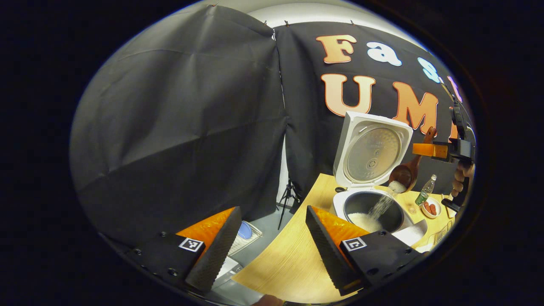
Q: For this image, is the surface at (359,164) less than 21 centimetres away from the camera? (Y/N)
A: N.
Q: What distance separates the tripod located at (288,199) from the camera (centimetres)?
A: About 130 centimetres.
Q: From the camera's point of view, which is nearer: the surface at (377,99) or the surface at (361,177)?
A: The surface at (361,177).
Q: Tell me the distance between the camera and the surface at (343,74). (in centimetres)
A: About 59 centimetres.
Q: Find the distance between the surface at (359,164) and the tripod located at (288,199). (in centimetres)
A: About 109 centimetres.
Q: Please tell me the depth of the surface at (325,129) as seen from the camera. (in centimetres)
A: About 86 centimetres.
